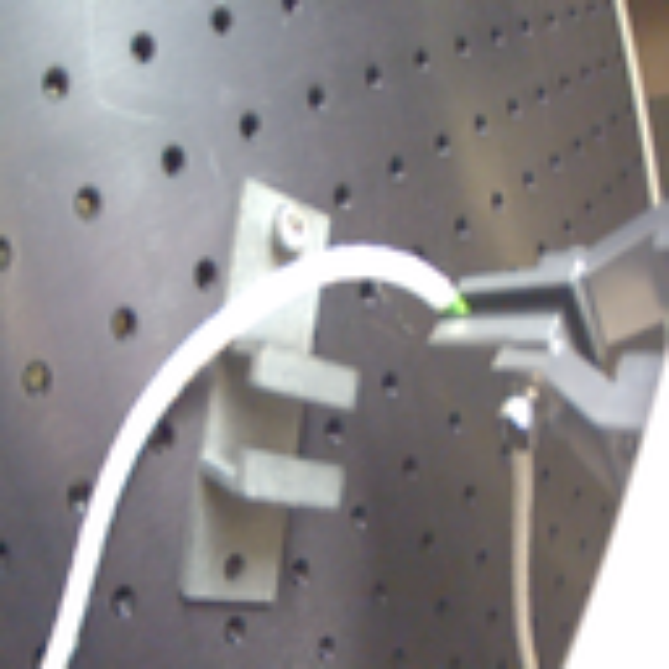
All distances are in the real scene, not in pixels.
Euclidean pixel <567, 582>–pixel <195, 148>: 24.0 cm
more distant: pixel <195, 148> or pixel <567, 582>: pixel <567, 582>
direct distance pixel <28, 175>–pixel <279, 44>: 7.8 cm
